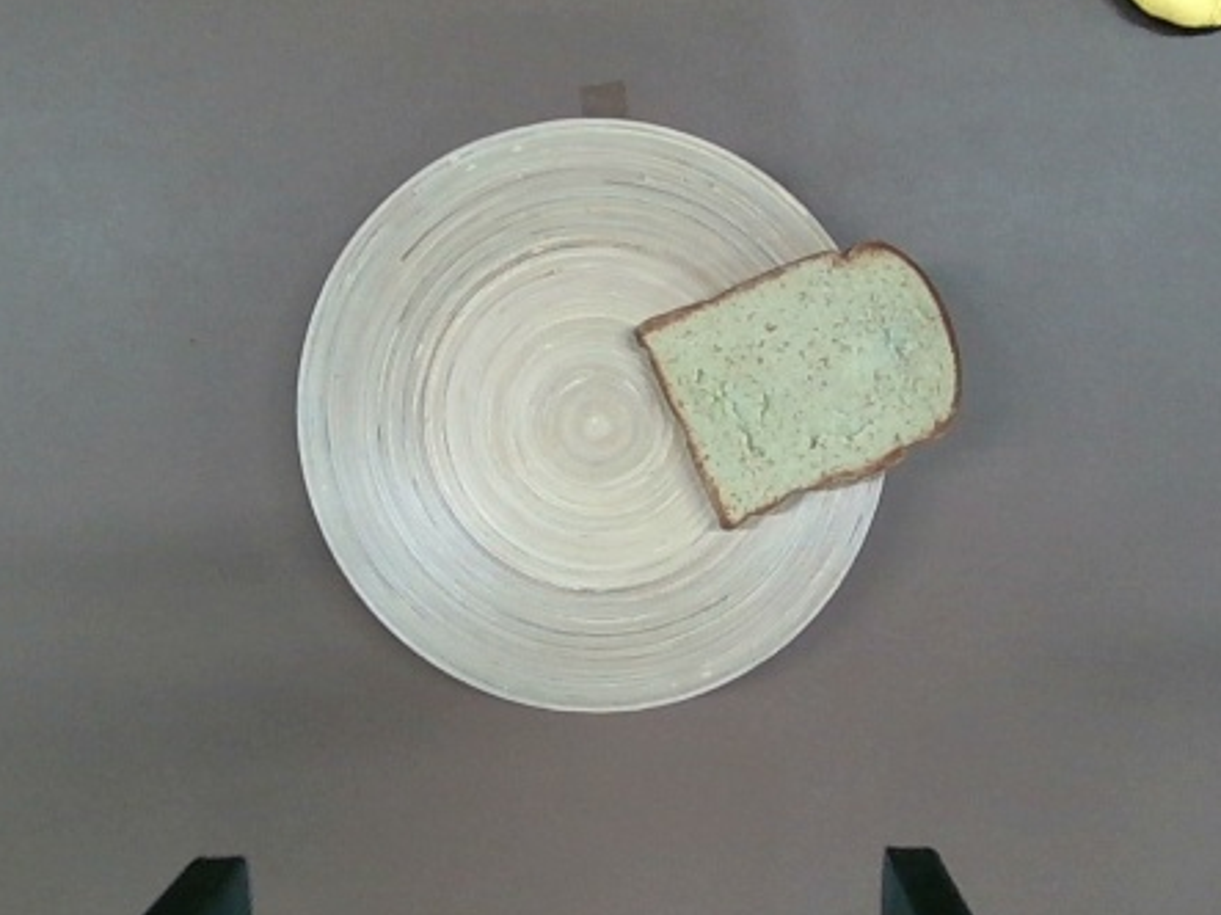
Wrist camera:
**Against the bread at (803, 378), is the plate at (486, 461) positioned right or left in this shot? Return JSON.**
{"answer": "left"}

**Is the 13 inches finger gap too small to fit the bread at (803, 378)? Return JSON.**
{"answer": false}

